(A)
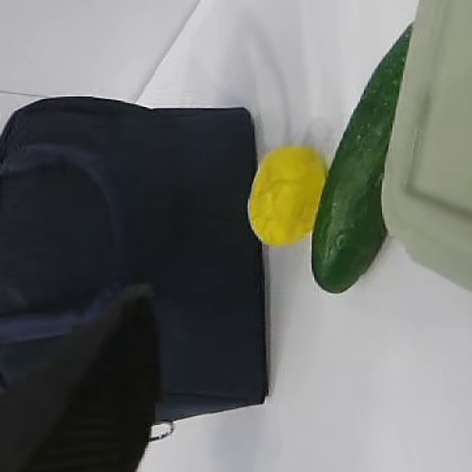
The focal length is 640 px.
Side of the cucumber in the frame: right.
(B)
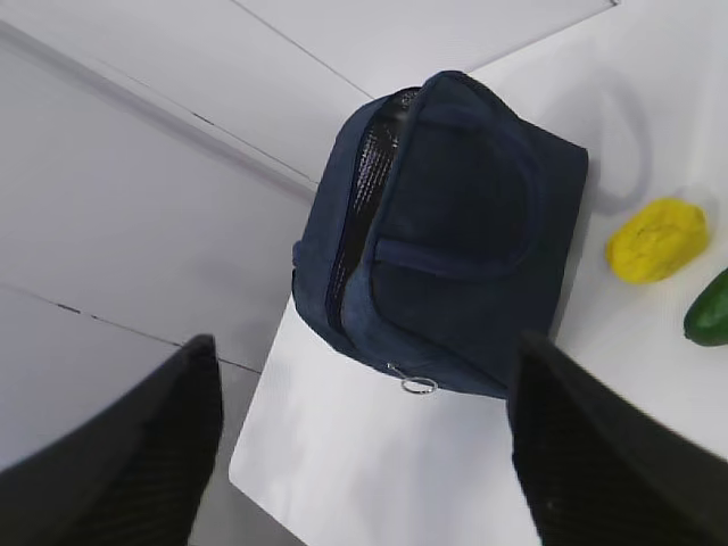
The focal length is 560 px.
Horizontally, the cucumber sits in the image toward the right.
